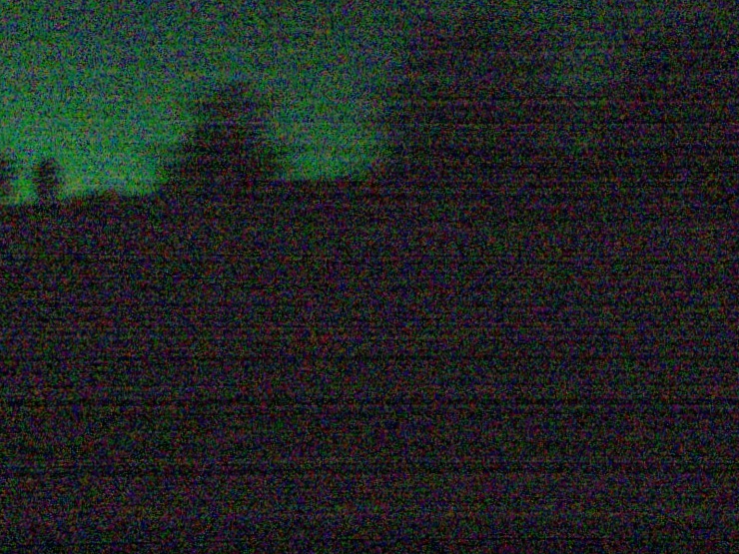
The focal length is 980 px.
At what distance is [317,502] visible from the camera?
347 inches

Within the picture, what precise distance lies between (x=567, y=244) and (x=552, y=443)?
29.9ft

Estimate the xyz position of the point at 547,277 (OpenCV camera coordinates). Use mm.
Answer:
(3484, 5, 18814)

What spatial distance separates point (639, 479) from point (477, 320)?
24.9ft

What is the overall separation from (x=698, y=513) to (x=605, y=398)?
211 inches

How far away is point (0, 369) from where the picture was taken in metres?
23.3

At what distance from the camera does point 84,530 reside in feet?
25.9

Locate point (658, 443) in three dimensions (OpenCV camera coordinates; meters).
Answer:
(3.65, 2.03, 11.98)

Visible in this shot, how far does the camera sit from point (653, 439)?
465 inches

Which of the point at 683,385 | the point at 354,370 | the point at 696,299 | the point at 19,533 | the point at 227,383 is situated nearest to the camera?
the point at 19,533

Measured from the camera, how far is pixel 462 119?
2313 cm

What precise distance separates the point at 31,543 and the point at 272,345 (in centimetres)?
1207

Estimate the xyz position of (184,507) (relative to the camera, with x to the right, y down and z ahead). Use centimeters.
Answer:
(-158, 194, 879)

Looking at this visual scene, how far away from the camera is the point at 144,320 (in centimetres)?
2247

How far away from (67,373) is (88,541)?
515 inches

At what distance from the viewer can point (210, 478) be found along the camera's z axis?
10507 mm

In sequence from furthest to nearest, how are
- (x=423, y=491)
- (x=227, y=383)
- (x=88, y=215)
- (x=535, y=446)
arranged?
1. (x=88, y=215)
2. (x=227, y=383)
3. (x=535, y=446)
4. (x=423, y=491)

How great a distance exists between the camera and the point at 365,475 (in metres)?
10.6

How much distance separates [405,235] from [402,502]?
16.0 metres

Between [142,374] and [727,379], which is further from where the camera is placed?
[142,374]

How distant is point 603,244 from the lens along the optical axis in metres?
21.3

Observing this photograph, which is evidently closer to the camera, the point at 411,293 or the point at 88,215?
the point at 411,293

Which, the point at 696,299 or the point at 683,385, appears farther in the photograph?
the point at 696,299
